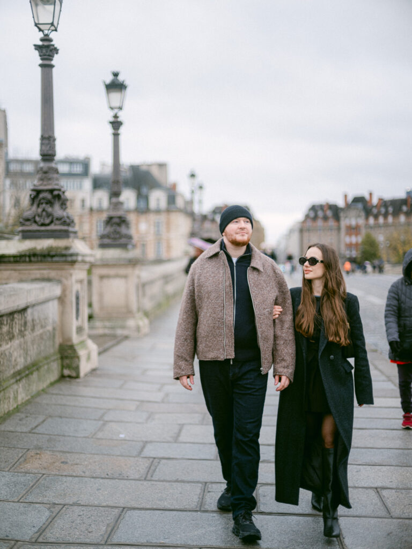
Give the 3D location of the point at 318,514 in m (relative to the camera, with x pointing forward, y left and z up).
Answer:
(3.58, -0.69, -1.47)

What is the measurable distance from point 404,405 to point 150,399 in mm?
2691

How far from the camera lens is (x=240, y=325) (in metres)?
3.45

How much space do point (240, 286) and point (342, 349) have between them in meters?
0.70

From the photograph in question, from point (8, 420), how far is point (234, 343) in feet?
9.14

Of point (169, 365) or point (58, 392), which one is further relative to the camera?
point (169, 365)

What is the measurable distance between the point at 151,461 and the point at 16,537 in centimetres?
143

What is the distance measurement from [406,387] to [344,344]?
2.38 m

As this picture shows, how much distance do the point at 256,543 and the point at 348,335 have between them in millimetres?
1258

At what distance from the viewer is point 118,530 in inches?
129

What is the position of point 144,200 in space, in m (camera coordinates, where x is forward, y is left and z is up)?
(79.88, 8.36, 10.04)

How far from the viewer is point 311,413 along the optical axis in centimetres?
344

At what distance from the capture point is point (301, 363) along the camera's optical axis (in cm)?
340

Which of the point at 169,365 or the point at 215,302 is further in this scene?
the point at 169,365

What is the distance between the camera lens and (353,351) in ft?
11.2

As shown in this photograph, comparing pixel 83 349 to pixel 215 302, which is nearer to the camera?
pixel 215 302

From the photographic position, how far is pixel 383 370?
811 cm

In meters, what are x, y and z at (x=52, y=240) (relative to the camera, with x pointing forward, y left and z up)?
(7.12, 1.86, 0.41)

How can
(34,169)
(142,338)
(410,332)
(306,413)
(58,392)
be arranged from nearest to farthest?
(306,413) < (410,332) < (58,392) < (142,338) < (34,169)

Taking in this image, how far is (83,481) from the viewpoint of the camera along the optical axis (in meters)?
4.01

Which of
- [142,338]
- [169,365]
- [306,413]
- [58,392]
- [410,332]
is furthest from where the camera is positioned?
[142,338]

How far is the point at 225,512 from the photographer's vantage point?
3580 mm

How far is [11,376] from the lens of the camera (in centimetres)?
546
